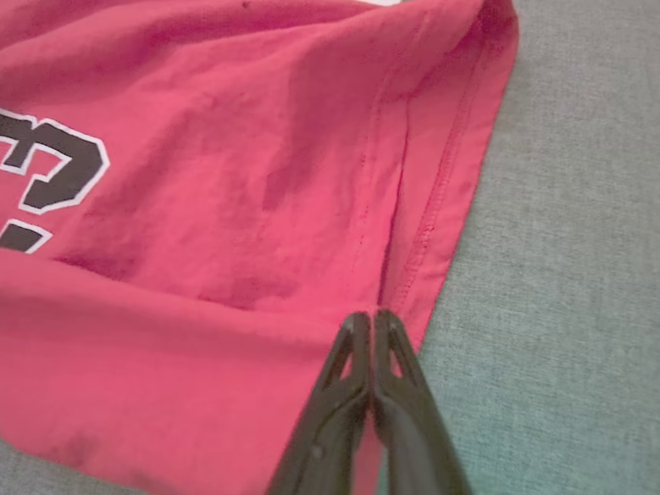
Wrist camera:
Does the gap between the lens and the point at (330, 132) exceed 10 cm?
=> Yes
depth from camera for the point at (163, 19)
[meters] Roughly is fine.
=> About 0.20 m
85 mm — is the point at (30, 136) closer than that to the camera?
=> No
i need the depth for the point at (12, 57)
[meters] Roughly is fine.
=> About 0.20 m
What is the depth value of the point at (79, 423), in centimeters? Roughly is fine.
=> About 14 cm
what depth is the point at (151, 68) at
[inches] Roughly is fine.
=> About 8 in
